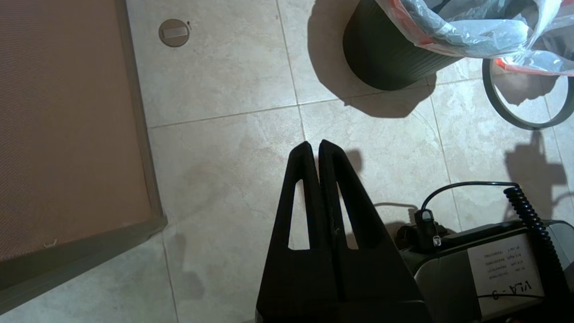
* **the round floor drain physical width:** 6.0 cm.
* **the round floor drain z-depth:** 65.7 cm.
